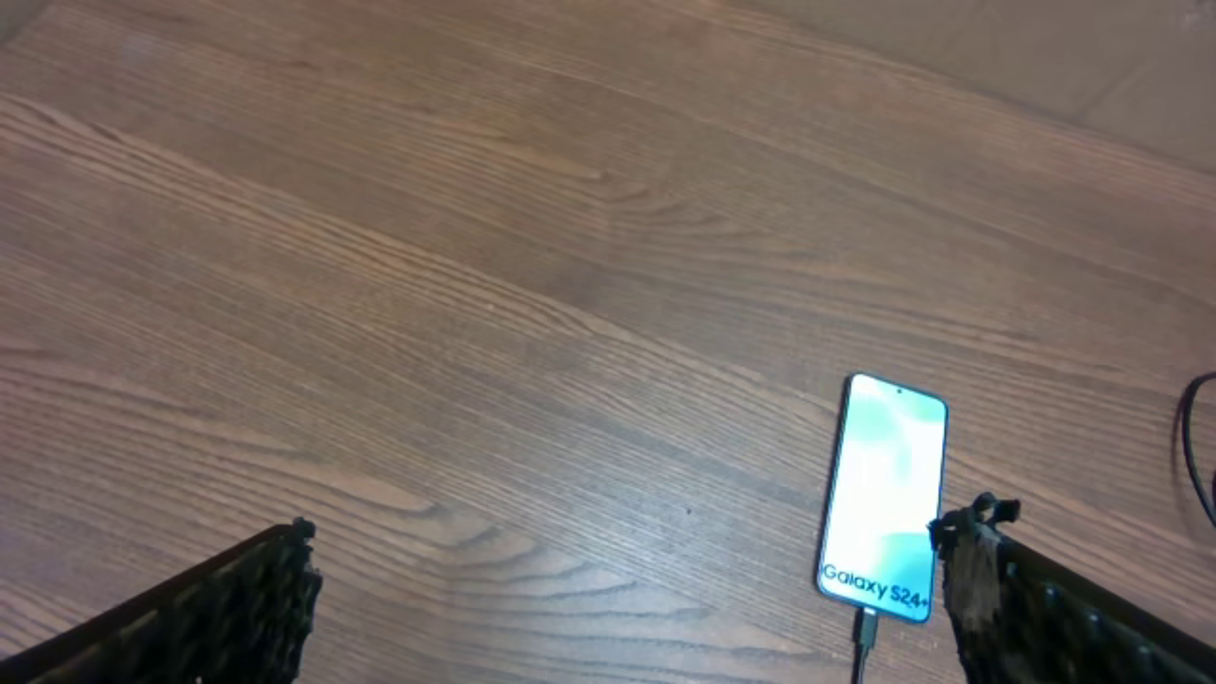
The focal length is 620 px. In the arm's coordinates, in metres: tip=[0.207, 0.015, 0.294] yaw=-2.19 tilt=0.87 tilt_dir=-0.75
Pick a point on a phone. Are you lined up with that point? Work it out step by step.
Phone: at (884, 504)
Where the gripper would land, going straight down: (531, 593)
Offset right in the picture ≈ 0.234 m
Offset up in the picture ≈ 0.058 m
Picture right, in the arm's axes = (cos(yaw), sin(yaw)) = (cos(-2.19), sin(-2.19)) = (-0.580, -0.814)
Picture up, in the arm's axes = (-sin(yaw), cos(yaw)) = (0.814, -0.580)
Move = offset right × picture right + offset up × picture up = 0.234 × (-0.580, -0.814) + 0.058 × (0.814, -0.580) = (-0.089, -0.224) m
Goal = tip + move = (0.207, 0.015) + (-0.089, -0.224) = (0.118, -0.209) m
Distance to move = √((-0.089)² + (-0.224)²) = 0.241 m
Lined up (within 0.02 m)? 0.241 ≥ 0.02, so no
